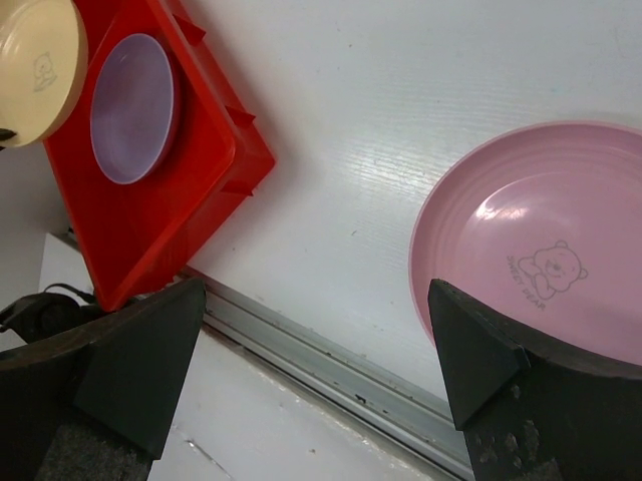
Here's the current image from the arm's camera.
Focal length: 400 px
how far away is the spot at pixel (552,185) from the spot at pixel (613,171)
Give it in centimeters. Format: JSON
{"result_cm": 3.7}

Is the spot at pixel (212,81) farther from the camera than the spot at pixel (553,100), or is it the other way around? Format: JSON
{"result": "spot at pixel (212,81)"}

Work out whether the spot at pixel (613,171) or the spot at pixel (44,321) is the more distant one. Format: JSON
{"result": "spot at pixel (44,321)"}

